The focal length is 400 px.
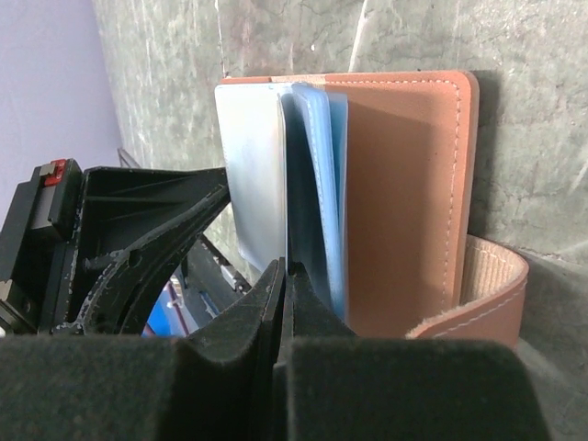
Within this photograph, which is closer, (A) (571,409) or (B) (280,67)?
(A) (571,409)

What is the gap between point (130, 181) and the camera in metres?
0.219

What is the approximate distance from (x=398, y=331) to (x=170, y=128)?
29.7 centimetres

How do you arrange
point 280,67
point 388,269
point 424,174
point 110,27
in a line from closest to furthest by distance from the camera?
1. point 424,174
2. point 388,269
3. point 280,67
4. point 110,27

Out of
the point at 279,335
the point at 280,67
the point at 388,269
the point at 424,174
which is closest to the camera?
the point at 279,335

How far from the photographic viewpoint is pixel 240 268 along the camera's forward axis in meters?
0.283

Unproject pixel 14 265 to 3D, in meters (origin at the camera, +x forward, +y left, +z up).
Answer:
(0.155, 0.108, -0.017)

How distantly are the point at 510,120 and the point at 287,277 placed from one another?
7.4cm

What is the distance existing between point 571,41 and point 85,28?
0.728 m

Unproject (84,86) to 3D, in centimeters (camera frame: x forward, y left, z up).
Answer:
(66.0, 34.4, 22.0)

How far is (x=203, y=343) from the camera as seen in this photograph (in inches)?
2.87

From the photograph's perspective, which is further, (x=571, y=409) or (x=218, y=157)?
(x=218, y=157)

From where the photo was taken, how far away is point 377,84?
11.1 centimetres

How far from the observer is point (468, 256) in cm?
10.5

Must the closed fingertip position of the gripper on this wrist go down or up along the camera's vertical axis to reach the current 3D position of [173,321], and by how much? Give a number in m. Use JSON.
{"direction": "down", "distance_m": 0.123}

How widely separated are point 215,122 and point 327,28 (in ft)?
0.443

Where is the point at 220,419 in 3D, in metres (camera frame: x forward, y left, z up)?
(0.050, 0.009, -0.025)

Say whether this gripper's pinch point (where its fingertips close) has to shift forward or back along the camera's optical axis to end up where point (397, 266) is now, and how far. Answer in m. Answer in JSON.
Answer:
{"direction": "back", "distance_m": 0.026}

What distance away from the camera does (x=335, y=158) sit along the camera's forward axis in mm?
104

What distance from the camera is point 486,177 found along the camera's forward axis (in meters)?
0.097

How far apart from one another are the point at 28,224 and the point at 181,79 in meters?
0.169

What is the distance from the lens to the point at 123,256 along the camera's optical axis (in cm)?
17.5

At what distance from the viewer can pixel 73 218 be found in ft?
0.616

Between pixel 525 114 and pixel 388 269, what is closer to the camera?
pixel 525 114

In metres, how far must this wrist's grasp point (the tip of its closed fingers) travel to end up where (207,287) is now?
0.247

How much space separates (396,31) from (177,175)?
5.93 inches

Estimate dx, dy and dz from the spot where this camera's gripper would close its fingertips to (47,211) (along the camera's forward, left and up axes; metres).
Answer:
(0.028, 0.107, 0.022)
